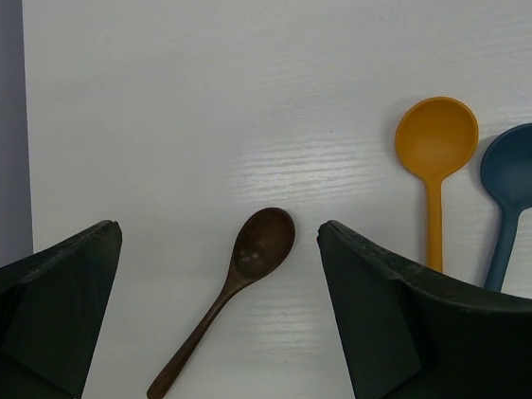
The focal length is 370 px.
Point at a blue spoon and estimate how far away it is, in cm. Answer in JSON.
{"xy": [505, 171], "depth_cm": 19.3}
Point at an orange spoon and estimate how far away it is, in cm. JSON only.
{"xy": [438, 134], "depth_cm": 20.2}
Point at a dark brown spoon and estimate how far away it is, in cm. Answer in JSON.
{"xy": [265, 238], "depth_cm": 22.1}
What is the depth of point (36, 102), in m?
0.297
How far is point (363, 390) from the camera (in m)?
0.102
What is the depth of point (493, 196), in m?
0.196
